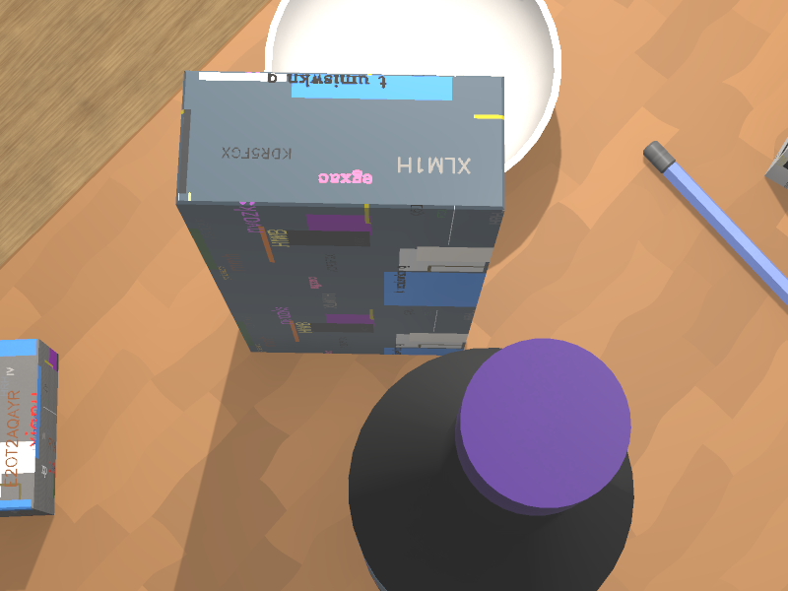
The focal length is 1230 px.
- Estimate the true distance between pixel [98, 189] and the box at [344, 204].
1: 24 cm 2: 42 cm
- 1: 24 cm
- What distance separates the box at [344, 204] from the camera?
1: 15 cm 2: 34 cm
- 2: 34 cm
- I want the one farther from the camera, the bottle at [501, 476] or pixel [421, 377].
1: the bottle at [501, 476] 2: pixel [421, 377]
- 2: pixel [421, 377]
